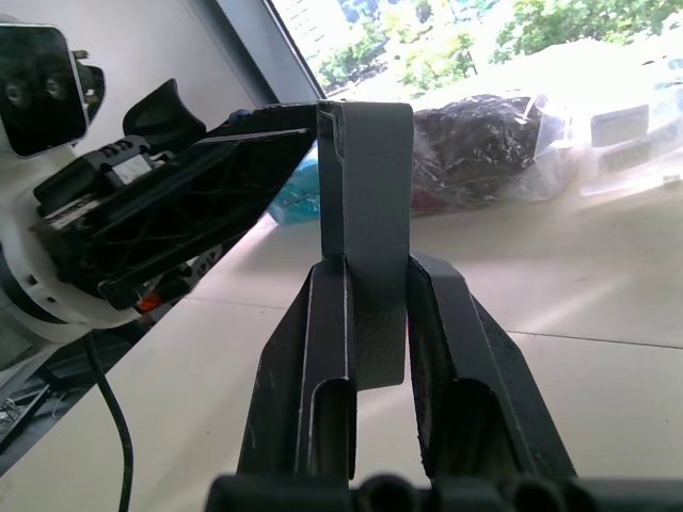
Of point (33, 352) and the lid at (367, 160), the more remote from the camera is point (33, 352).
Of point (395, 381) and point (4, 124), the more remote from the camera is point (4, 124).
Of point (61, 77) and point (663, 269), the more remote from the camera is point (663, 269).
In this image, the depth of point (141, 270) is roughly 139 millimetres.
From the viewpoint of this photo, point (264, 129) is 122 millimetres away.
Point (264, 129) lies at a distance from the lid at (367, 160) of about 44 millimetres.
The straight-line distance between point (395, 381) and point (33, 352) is 144 millimetres.
